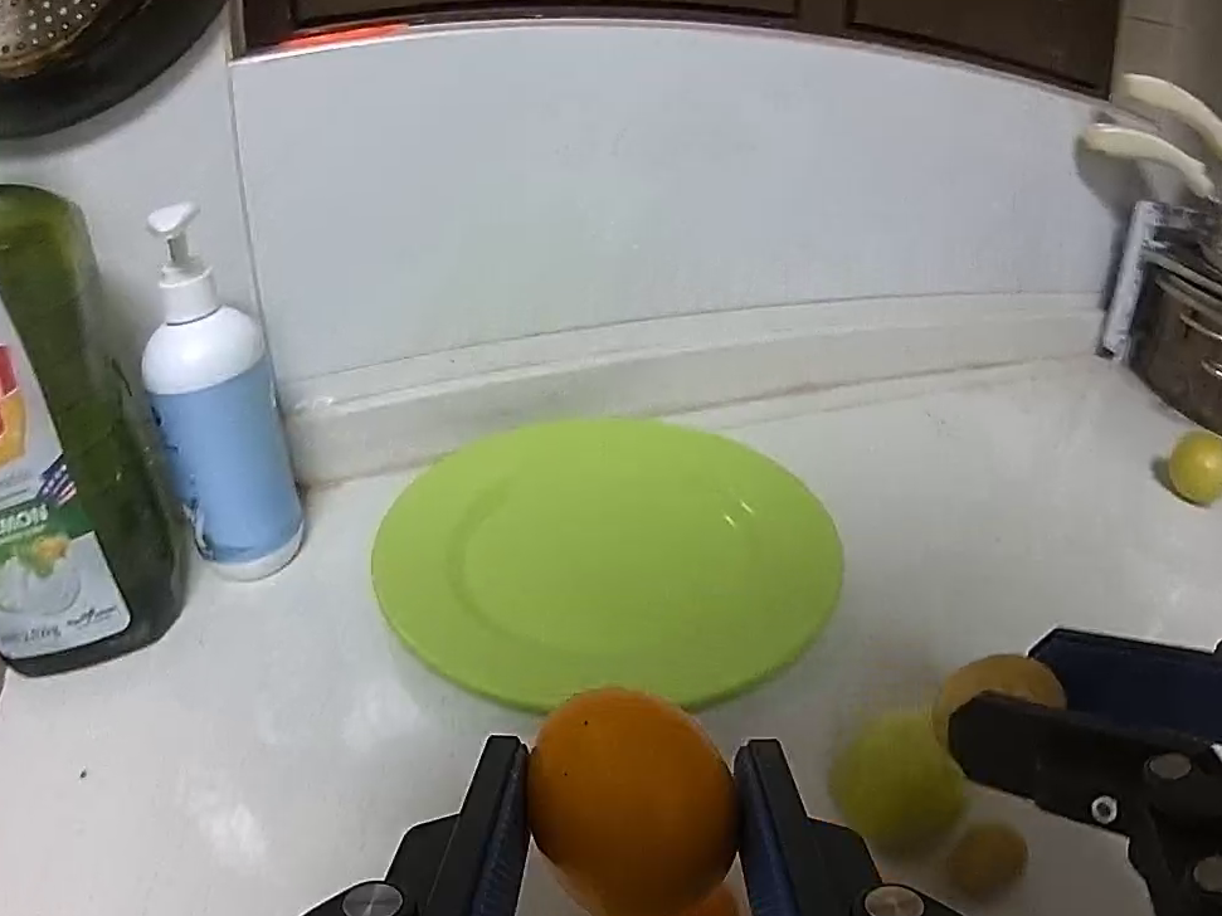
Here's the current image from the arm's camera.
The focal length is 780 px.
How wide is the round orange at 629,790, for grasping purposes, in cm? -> 2.9
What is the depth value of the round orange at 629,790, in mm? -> 104
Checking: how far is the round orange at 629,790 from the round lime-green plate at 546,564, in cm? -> 27.2
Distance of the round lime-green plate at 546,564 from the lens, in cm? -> 37.1
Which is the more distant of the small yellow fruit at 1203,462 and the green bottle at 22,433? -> small yellow fruit
